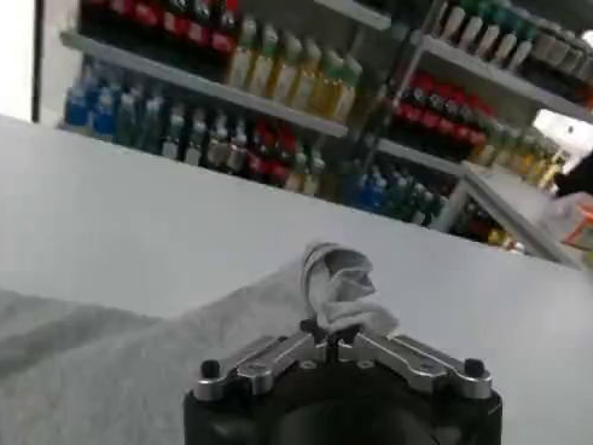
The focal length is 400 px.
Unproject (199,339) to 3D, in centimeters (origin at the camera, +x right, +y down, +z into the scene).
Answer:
(-7.6, 9.2, 31.5)

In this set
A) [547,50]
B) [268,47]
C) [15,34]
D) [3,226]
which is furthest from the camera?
[15,34]

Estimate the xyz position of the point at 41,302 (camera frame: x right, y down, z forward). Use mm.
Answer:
(-192, 61, 303)

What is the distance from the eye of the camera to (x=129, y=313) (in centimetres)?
32.5

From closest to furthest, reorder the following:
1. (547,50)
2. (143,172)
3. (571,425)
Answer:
1. (571,425)
2. (143,172)
3. (547,50)

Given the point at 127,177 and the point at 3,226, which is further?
the point at 127,177

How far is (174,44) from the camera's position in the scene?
1178 millimetres

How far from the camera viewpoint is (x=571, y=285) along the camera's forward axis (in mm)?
751

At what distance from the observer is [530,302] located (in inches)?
24.49

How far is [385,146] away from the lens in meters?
1.397

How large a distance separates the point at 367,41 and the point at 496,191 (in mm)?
772

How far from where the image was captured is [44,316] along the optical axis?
0.292 meters

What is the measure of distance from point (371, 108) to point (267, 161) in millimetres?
384

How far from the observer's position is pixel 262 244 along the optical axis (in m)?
0.480

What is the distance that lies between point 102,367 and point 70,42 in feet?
3.715

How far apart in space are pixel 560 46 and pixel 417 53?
2.051ft

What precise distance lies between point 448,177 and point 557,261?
0.840m

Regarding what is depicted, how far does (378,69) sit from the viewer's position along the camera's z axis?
1227 millimetres

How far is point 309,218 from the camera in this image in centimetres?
57.8

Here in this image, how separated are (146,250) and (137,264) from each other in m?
0.023

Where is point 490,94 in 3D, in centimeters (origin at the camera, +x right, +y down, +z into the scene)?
(85.6, -56.1, 173.3)

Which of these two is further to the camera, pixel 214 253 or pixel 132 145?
pixel 132 145

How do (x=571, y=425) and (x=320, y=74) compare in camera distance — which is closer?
(x=571, y=425)
